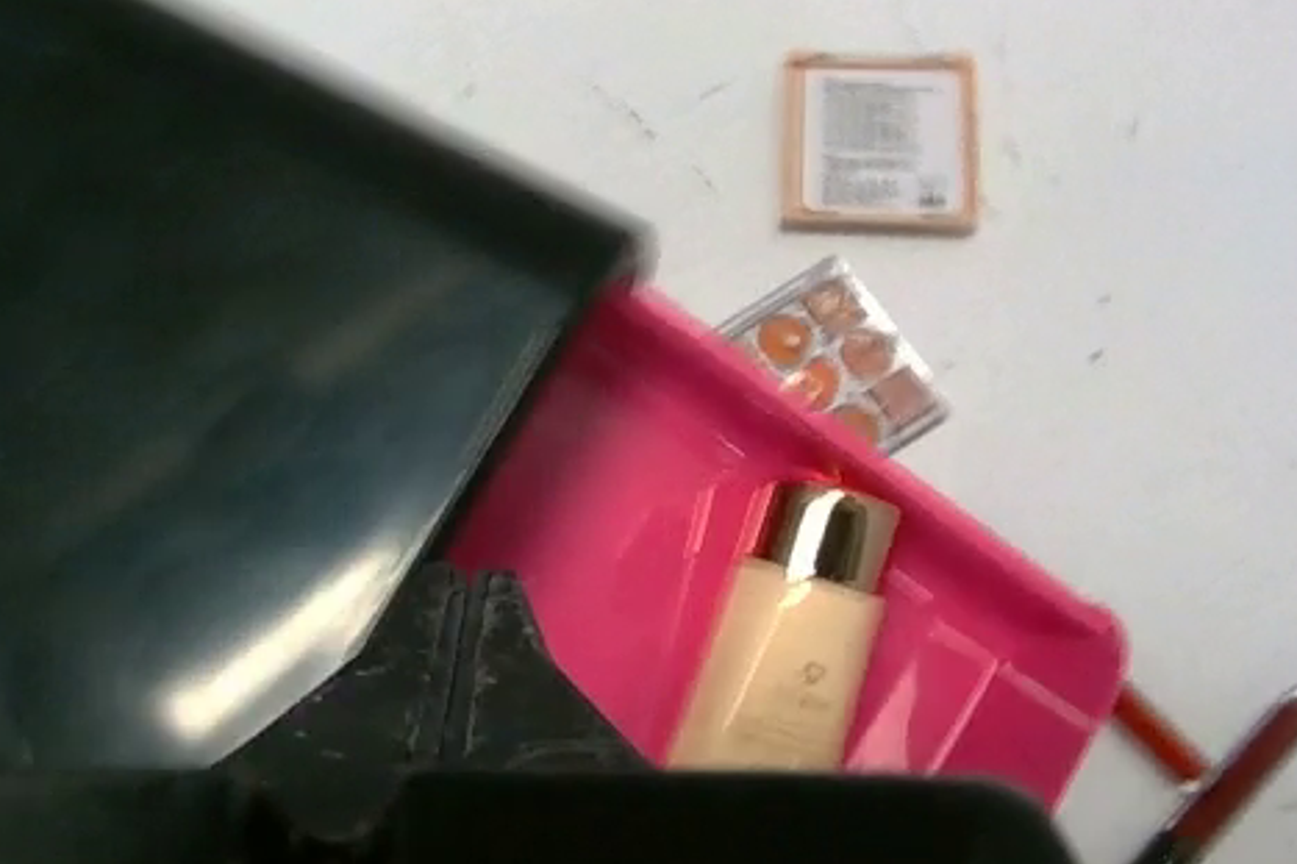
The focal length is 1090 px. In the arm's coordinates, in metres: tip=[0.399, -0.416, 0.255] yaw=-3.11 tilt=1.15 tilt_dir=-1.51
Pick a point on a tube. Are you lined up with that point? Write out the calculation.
Tube: pixel (790, 640)
Going straight down, the gripper lands at: (543, 698)
Error right in the image ≈ 0.058 m
Error up in the image ≈ 0.003 m
Image right, in the arm's axes = (cos(yaw), sin(yaw)) = (cos(-3.11), sin(-3.11)) = (-1.000, -0.032)
Image up, in the arm's axes = (-sin(yaw), cos(yaw)) = (0.032, -1.000)
Move = error right × image right + error up × image up = 0.058 × (-1.000, -0.032) + 0.003 × (0.032, -1.000) = (-0.058, -0.005) m
Goal = tip + move = (0.399, -0.416) + (-0.058, -0.005) = (0.341, -0.421) m
Length of the move = √((-0.058)² + (-0.005)²) = 0.058 m
Lined up (within 0.02 m)? 0.058 ≥ 0.02, so no
